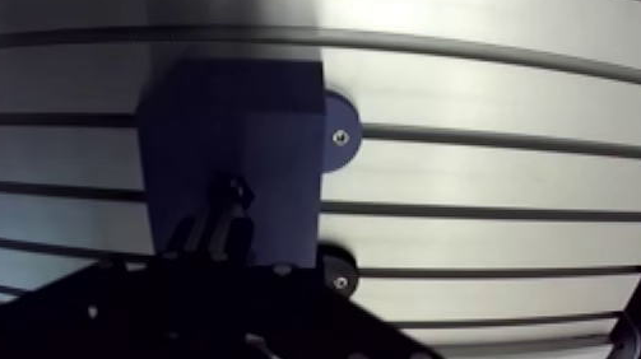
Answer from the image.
Farther one, the point at (18, 51) or the point at (521, 297)? The point at (521, 297).
From the camera, how far is the point at (83, 250)? Approx. 30.8 centimetres.
how far the point at (83, 250) from the point at (521, 297) Approx. 31.4 centimetres.
From the camera, how far is the point at (108, 38)? Approx. 23.5 centimetres.
